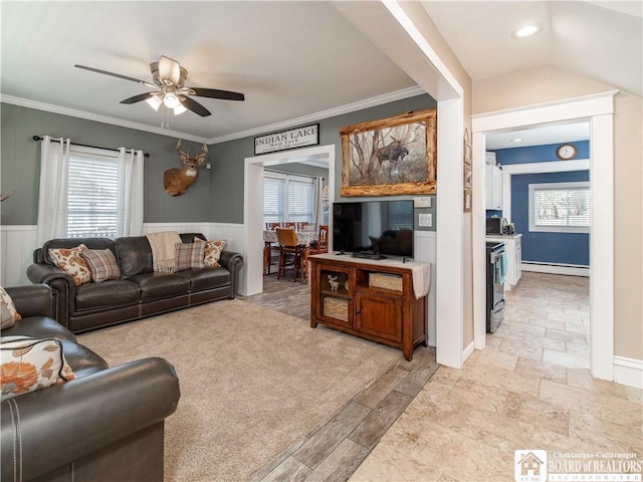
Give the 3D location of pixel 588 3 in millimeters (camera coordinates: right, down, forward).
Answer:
(1418, -1263, 1667)

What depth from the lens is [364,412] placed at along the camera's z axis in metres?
2.00

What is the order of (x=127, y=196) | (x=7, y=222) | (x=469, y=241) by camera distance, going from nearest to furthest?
(x=469, y=241) → (x=7, y=222) → (x=127, y=196)

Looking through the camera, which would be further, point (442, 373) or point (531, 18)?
point (442, 373)

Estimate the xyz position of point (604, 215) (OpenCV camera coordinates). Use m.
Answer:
(2.14, -0.19, 2.37)

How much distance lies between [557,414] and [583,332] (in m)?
1.95

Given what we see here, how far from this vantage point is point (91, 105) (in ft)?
12.7

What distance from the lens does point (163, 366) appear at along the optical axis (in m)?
1.17

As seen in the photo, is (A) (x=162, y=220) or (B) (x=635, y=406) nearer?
(B) (x=635, y=406)

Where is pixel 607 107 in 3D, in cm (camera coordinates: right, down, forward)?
(214, -100, 235)

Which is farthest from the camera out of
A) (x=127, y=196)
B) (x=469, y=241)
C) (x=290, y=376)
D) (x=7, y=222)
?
(x=127, y=196)

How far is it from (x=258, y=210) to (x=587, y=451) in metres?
4.53

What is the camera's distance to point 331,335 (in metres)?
3.29

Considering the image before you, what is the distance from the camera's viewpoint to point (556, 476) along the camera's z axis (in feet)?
5.00

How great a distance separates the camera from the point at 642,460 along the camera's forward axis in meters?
1.60

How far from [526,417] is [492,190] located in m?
4.88

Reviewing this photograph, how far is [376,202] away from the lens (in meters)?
3.23

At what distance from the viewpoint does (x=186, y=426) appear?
72.6 inches

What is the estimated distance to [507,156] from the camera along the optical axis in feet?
21.8

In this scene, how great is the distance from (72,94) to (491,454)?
4.98m

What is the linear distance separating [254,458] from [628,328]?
9.09 feet

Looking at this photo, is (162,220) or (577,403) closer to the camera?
(577,403)

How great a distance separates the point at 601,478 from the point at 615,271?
152 cm
